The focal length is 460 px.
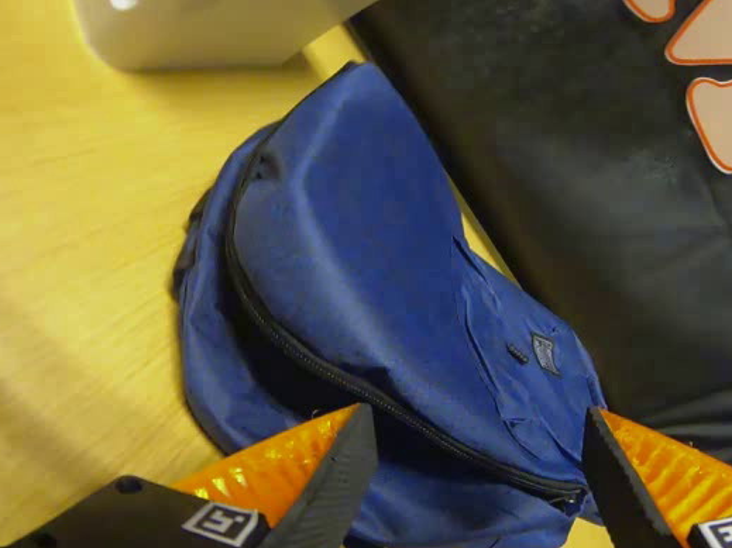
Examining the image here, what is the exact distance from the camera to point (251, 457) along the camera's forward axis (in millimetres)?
114

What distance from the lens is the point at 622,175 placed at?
464mm

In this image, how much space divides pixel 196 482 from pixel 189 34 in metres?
0.243

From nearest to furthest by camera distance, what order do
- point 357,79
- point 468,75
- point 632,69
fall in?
point 357,79, point 632,69, point 468,75

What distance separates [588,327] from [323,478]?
59.3 centimetres

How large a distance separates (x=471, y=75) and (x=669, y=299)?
1.435 ft

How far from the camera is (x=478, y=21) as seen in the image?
17.15 inches

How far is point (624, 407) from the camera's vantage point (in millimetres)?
654

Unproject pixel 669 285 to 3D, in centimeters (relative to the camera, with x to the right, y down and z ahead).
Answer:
(40.5, 2.7, 51.3)

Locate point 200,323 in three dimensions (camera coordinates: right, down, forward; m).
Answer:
(-0.069, 0.024, 0.179)

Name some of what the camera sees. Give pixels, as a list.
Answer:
- blue schoolbag (363,269)

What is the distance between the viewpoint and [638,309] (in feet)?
1.798

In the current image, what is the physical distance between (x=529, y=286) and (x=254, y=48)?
48.8 cm

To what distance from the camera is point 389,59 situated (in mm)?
514

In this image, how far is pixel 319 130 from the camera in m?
0.192

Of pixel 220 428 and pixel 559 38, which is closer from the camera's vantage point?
pixel 220 428

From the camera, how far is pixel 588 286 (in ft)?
1.832

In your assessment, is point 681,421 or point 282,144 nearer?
point 282,144
